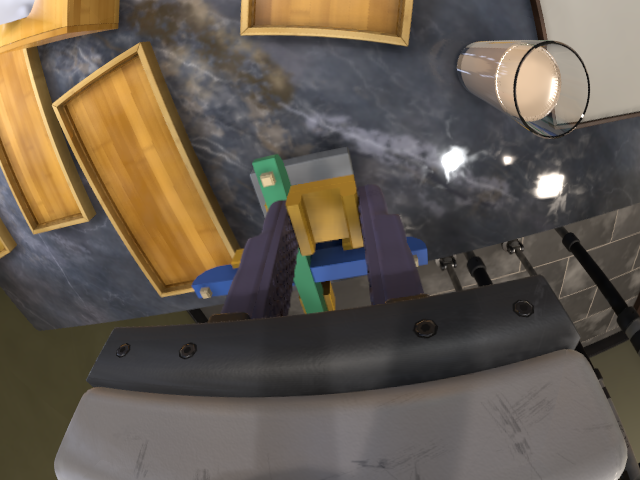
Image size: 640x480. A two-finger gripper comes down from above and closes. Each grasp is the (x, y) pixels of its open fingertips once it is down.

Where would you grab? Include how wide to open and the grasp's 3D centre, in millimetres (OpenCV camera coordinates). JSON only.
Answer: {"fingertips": [[503, 122], [520, 30]], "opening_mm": 90, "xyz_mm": [172, -145, 229]}

